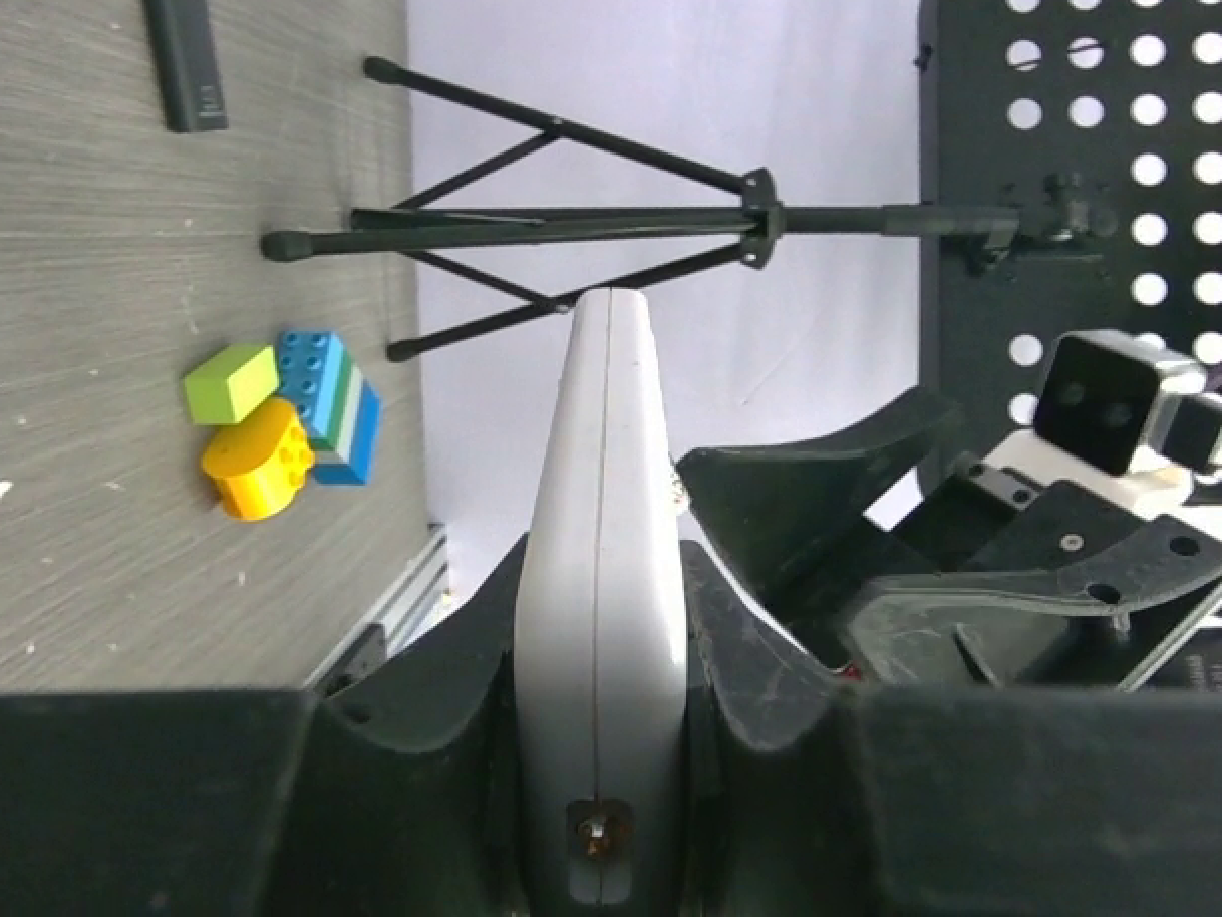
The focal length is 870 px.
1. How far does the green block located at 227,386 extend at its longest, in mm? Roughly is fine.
54 millimetres
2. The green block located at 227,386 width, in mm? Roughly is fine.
35 millimetres
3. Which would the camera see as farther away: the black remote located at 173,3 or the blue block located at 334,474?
the blue block
